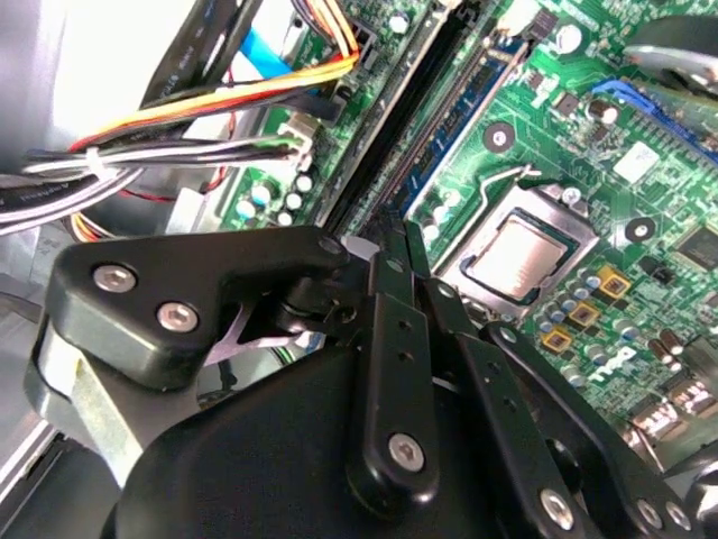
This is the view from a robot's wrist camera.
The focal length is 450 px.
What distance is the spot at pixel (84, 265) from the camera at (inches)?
2.9 inches
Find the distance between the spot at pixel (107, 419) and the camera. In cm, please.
7.0 centimeters
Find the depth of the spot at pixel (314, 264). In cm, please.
11.0 centimeters
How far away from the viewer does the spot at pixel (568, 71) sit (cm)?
15.6 centimeters
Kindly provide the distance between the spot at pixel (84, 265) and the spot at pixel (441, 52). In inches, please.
5.1 inches
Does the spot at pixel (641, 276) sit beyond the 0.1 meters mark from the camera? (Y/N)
Y
